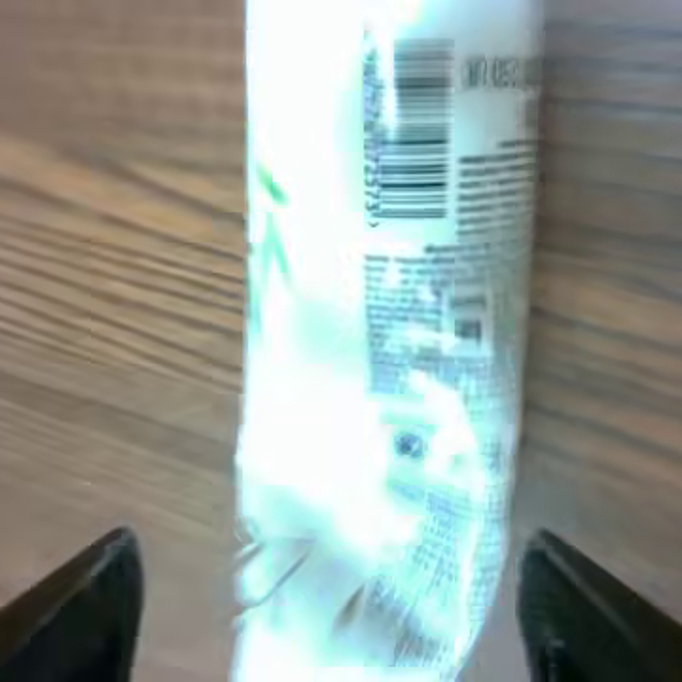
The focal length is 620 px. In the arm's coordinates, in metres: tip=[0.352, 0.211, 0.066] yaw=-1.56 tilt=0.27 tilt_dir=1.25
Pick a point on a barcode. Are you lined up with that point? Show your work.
Barcode: at (415, 141)
Going straight down, the gripper lands at: (352, 500)
Offset right in the picture ≈ 0.008 m
Offset up in the picture ≈ 0.062 m
Picture right, in the arm's axes = (cos(yaw), sin(yaw)) = (cos(-1.56), sin(-1.56)) = (0.011, -1.000)
Picture up, in the arm's axes = (-sin(yaw), cos(yaw)) = (1.000, 0.011)
Move = offset right × picture right + offset up × picture up = 0.008 × (0.011, -1.000) + 0.062 × (1.000, 0.011) = (0.062, -0.007) m
Goal = tip + move = (0.352, 0.211) + (0.062, -0.007) = (0.414, 0.204) m
Length of the move = √(0.062² + (-0.007)²) = 0.062 m
Lined up (within 0.02 m)? 0.062 ≥ 0.02, so no
